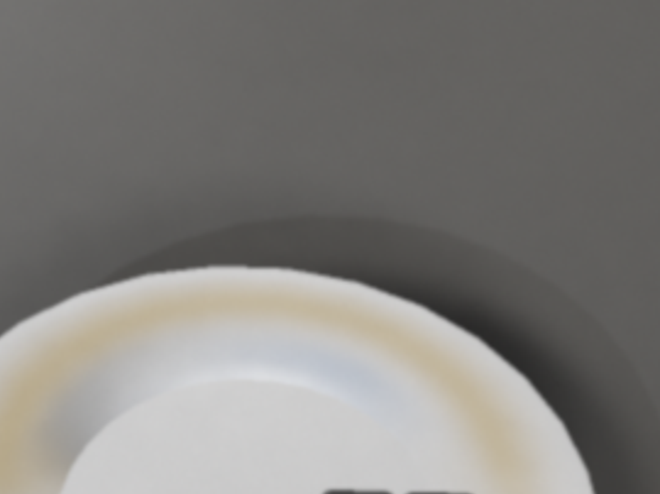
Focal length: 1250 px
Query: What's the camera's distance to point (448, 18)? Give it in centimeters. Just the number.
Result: 22.2
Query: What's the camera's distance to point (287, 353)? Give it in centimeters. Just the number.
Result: 24.1
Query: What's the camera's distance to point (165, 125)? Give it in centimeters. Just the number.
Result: 23.0
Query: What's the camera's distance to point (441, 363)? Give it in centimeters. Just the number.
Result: 23.6
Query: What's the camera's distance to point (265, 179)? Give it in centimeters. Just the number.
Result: 23.5
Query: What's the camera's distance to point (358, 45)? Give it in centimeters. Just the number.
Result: 22.4
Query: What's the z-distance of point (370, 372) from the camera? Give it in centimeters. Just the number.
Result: 24.2
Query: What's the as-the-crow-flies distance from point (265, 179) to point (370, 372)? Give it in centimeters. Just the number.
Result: 4.3
